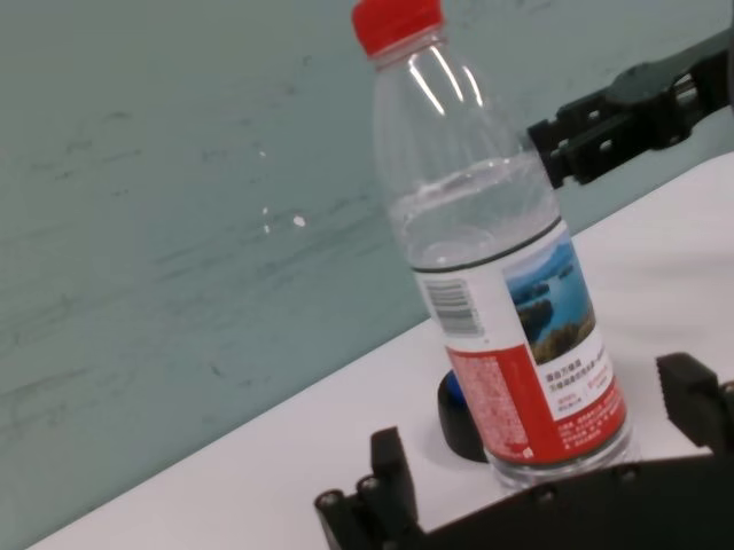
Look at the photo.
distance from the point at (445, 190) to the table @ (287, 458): 0.267 metres
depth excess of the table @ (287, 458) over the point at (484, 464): 0.095 metres
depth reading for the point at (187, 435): 0.521 metres
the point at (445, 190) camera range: 0.253 metres
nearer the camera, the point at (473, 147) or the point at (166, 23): the point at (473, 147)
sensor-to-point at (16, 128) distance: 0.450 metres
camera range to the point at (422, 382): 0.489 metres
